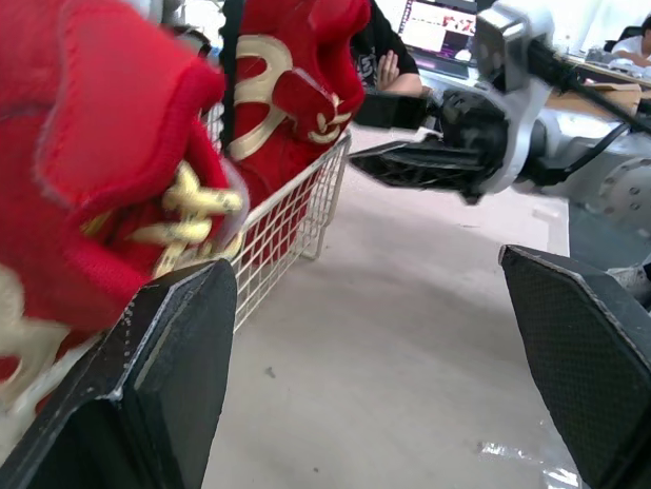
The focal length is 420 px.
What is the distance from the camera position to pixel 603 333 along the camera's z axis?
6.5 centimetres

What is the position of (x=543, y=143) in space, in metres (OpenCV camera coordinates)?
(0.145, -0.067, 0.274)

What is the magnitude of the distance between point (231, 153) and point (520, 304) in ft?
0.629

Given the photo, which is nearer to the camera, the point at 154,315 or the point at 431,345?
the point at 154,315

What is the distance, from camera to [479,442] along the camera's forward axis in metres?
0.218

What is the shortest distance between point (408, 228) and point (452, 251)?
47mm

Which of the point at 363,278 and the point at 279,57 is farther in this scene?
the point at 363,278

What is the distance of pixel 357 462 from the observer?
0.648 ft

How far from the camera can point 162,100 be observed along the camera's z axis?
9.4 cm

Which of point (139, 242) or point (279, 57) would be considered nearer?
point (139, 242)

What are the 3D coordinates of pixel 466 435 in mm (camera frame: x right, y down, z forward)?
(75, 101, 220)

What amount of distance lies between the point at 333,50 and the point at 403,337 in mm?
179

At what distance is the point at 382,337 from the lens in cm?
27.0

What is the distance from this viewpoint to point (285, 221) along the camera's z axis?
27.0 centimetres

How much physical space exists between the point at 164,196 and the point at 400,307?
0.222 m

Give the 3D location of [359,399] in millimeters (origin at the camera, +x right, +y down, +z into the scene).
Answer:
(19, 84, 227)

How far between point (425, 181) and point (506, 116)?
64 mm

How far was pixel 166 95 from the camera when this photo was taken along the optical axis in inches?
3.72

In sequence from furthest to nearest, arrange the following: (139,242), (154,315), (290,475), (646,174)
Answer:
(646,174)
(290,475)
(139,242)
(154,315)

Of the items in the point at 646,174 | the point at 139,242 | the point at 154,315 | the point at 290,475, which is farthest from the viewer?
the point at 646,174

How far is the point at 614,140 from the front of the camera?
26.7cm

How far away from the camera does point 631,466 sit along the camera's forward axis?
0.197ft

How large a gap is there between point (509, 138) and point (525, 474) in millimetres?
191
